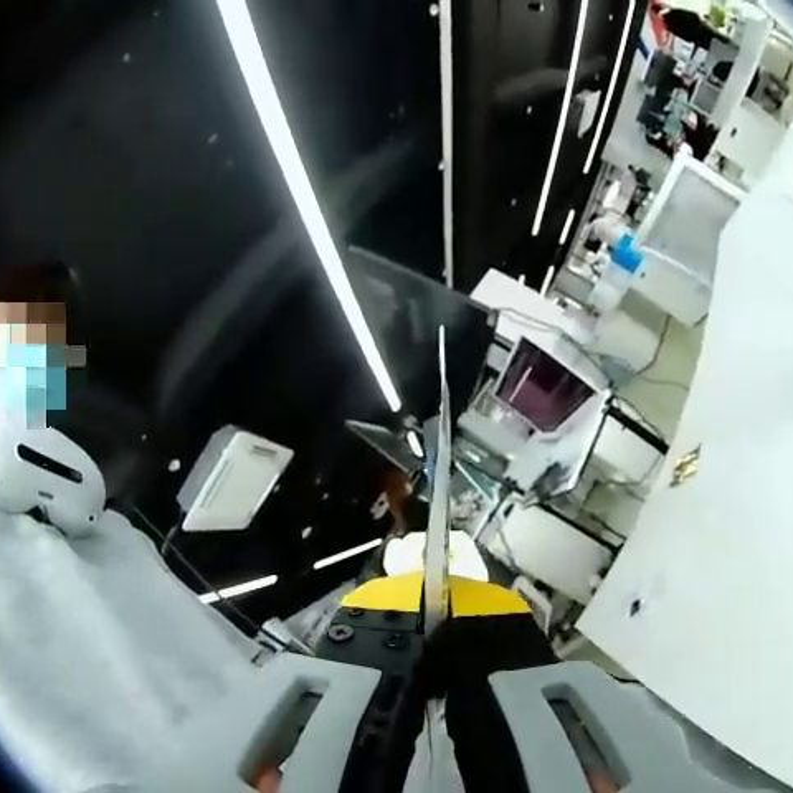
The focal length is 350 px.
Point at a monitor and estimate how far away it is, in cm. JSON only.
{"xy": [547, 387], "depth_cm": 84.0}
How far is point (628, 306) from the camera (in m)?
3.222
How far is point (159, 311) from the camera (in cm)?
150.7
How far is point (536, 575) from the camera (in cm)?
169.3
